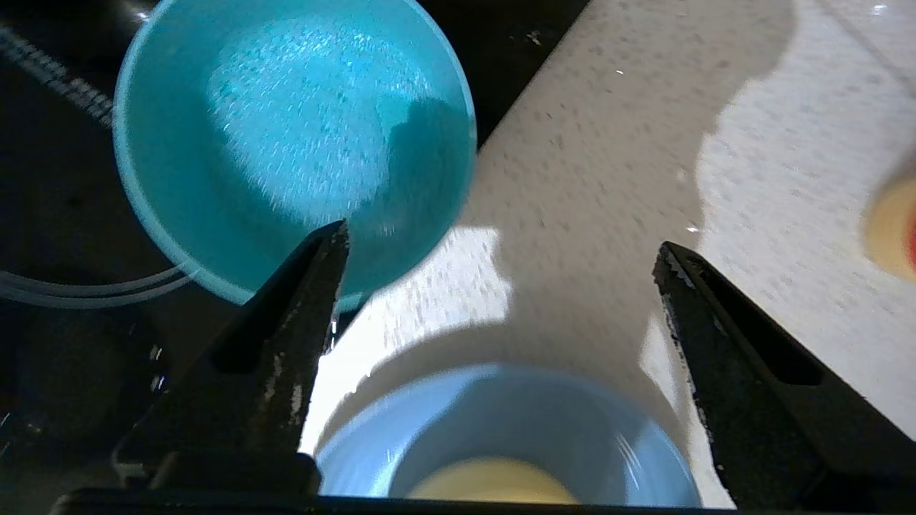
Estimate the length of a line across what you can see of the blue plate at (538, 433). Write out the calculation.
True size ≈ 15.1 cm
Edges: (344, 427), (668, 438)
Size in pixels = √((668 − 344)² + (438 − 427)²) = 324 px
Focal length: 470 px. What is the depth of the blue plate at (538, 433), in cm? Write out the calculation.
Distance from the camera = focal length × true size ÷ size in pixels = 470 × 15.1 ÷ 324 = 21.9 cm
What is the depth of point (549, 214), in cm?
21.2
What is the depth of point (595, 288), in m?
0.219
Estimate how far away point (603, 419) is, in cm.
22.7
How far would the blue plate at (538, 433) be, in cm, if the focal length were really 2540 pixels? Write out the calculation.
Distance from the camera = focal length × true size ÷ size in pixels = 2540 × 15.1 ÷ 324 = 118.4 cm
